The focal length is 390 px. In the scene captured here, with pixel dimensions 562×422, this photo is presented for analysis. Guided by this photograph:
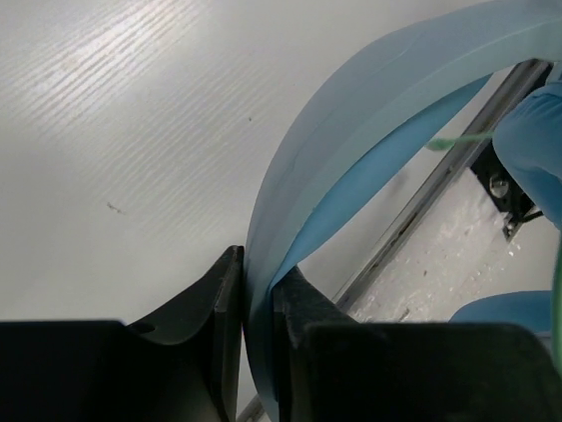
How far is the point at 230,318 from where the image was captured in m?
0.095

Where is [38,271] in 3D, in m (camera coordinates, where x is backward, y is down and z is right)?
(-0.257, 0.041, -0.163)

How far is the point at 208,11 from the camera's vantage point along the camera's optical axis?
30.9 cm

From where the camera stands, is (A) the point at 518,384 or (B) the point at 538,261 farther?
(B) the point at 538,261

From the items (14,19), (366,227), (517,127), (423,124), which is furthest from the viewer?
(366,227)

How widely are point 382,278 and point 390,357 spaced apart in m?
0.360

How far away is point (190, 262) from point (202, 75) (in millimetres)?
147

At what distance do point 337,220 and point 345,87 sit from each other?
0.120 ft

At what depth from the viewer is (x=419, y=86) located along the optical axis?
0.090 m

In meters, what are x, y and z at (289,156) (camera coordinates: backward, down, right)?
(-0.108, -0.015, 0.002)

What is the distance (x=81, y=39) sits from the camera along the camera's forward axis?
27.0 cm

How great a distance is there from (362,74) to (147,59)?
0.771 feet

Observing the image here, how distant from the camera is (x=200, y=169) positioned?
305 millimetres

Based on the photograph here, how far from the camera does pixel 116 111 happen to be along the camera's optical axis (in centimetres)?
27.9

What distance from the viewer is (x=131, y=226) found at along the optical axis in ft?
0.927

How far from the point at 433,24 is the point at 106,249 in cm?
25.0

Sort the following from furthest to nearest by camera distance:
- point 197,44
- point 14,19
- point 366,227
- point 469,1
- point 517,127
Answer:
point 469,1
point 366,227
point 197,44
point 14,19
point 517,127

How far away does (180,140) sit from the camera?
0.979 ft

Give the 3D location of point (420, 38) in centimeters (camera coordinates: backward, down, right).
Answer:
(-10.0, -4.4, 3.6)

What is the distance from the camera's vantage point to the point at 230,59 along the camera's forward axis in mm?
316

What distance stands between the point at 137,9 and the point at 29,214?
167mm

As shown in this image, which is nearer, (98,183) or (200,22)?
(98,183)

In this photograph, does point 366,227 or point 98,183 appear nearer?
point 98,183
